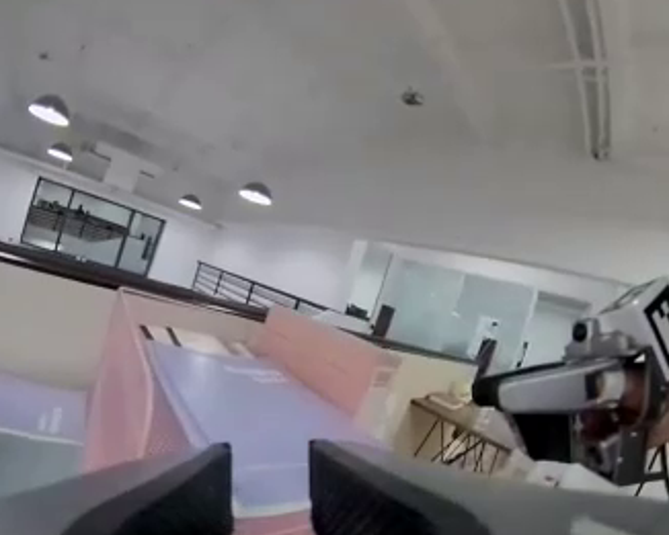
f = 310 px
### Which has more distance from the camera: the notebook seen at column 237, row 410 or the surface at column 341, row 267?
The surface at column 341, row 267 is further.

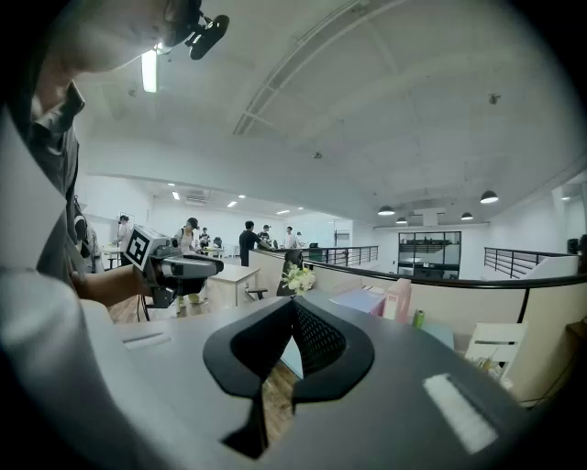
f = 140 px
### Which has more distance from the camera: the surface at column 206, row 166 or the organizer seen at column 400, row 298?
The surface at column 206, row 166 is further.

